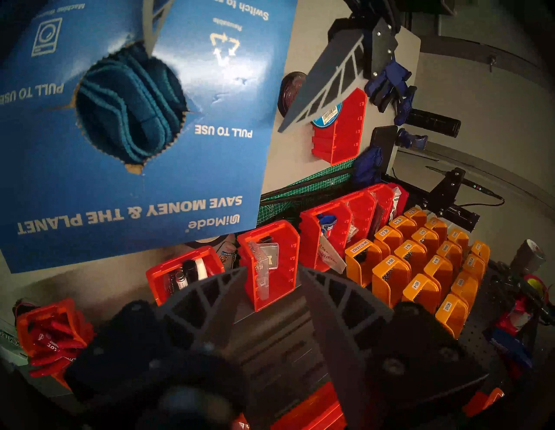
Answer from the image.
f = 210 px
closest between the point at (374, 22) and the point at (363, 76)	the point at (374, 22)
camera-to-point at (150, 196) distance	0.121 metres
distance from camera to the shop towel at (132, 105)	0.104 metres
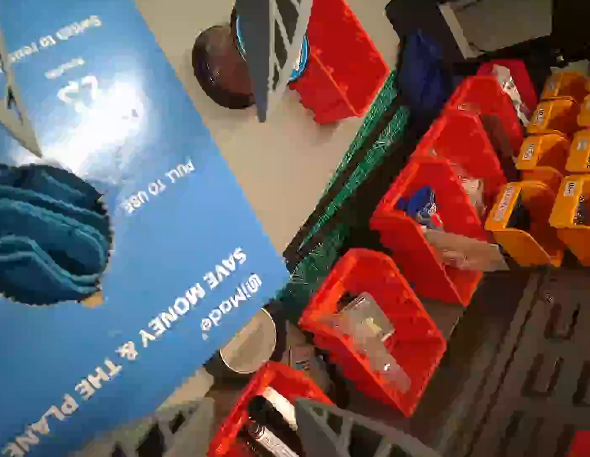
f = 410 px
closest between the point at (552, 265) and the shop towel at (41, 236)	the shop towel at (41, 236)
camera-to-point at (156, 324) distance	0.172 metres
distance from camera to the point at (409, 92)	0.683 metres
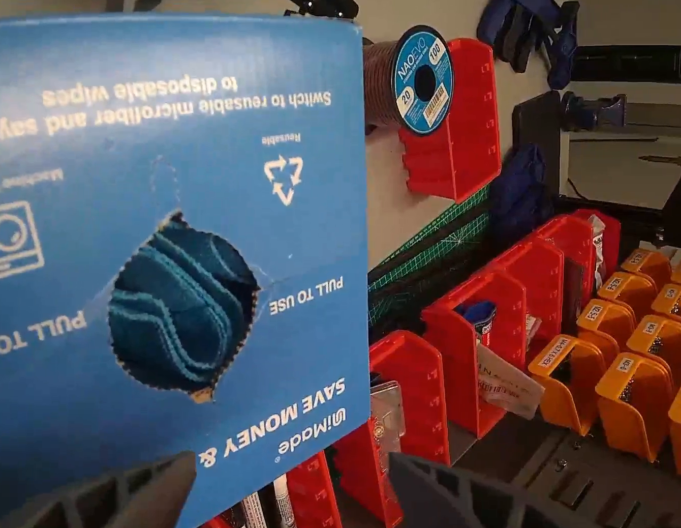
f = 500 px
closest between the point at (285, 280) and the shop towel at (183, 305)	the shop towel at (183, 305)
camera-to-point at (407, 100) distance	0.459 metres
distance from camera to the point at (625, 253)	0.781 metres
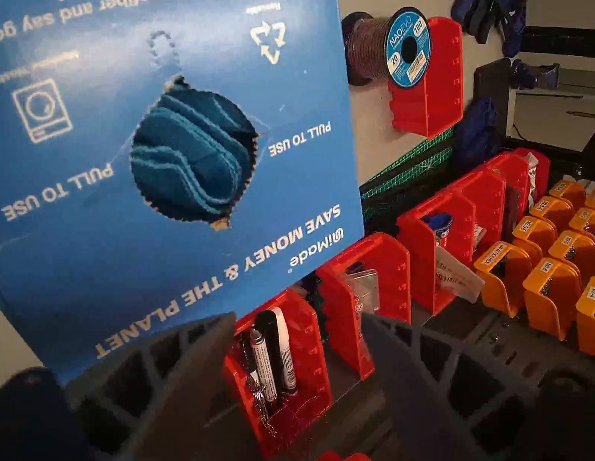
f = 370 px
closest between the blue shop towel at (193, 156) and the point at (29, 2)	the point at (29, 2)
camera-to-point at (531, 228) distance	0.600 metres
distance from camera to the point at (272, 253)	0.192 metres
